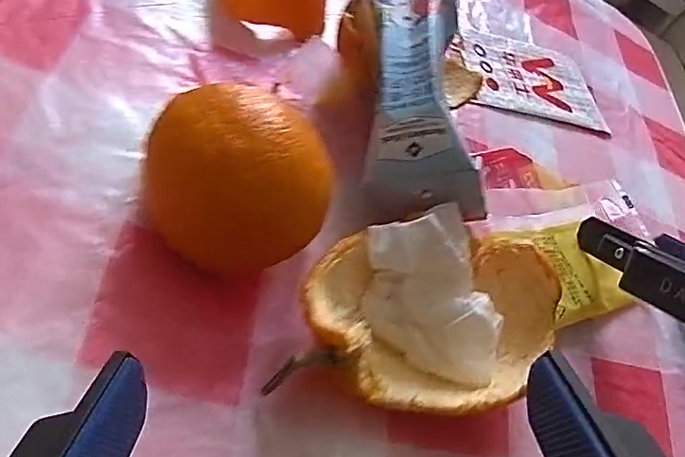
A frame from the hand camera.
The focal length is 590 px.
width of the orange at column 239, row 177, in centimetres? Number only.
6.5
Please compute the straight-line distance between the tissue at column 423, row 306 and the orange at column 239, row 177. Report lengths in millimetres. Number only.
82
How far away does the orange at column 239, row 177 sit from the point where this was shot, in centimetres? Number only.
18.7
